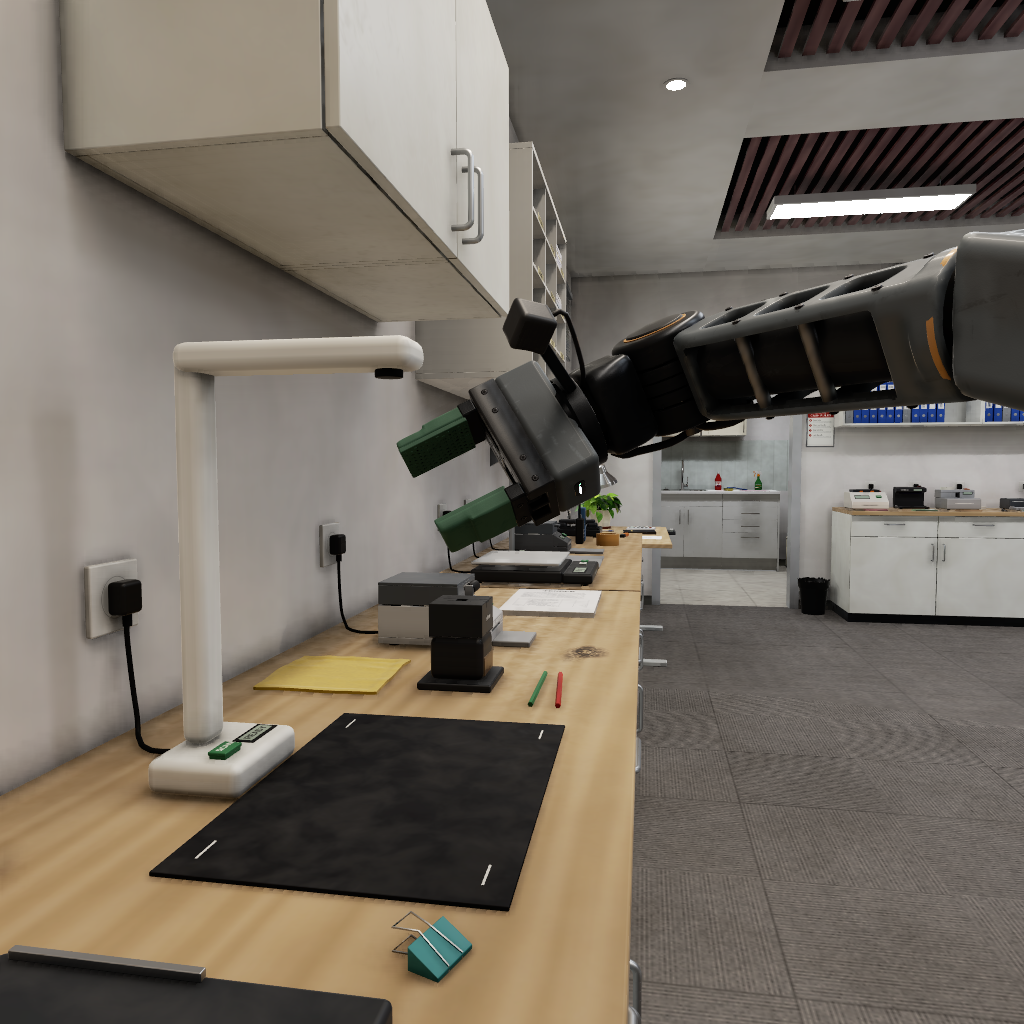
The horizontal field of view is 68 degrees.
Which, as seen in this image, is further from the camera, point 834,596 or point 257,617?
point 834,596

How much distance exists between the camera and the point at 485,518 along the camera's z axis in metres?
0.505

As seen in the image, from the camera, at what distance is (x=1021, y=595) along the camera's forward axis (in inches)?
216.94

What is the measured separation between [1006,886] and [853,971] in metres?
0.690

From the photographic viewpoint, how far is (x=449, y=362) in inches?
82.64

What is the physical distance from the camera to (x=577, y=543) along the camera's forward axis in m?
3.235

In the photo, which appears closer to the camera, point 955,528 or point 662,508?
point 955,528

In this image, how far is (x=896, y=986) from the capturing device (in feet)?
5.662

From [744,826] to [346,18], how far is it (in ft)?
8.139

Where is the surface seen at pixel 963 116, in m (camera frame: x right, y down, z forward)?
(2.098, -1.837, 3.543)

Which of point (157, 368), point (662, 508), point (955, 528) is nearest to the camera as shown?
point (157, 368)

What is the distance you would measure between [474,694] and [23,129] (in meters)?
0.849

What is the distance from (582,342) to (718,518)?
124.28 inches

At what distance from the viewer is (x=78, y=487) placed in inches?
33.91

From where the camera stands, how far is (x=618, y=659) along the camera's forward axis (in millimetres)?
1287

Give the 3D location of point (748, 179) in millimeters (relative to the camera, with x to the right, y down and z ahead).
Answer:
(1477, -2076, 4762)

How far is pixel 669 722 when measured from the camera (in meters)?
3.519

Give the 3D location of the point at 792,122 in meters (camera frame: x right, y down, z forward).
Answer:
(1.324, -1.839, 3.601)

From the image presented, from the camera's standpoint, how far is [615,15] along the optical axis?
2.747 meters

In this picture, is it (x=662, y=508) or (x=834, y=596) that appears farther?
(x=662, y=508)

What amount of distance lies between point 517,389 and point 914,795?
2850 mm

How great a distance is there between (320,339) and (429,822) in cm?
46.3

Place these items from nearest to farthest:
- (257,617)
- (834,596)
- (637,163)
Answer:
(257,617)
(637,163)
(834,596)
